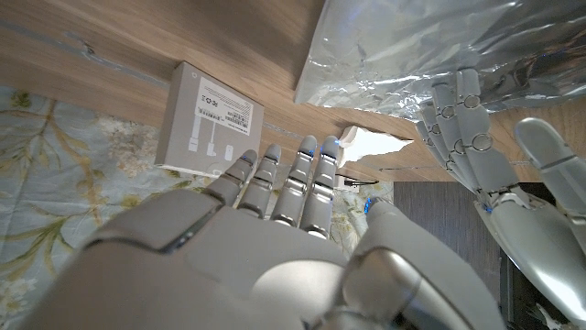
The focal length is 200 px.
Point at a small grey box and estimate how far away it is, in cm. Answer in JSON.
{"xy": [212, 122], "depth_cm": 22.8}
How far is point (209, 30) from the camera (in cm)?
16.4
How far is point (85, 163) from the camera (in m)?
0.39
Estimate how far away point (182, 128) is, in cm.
20.5
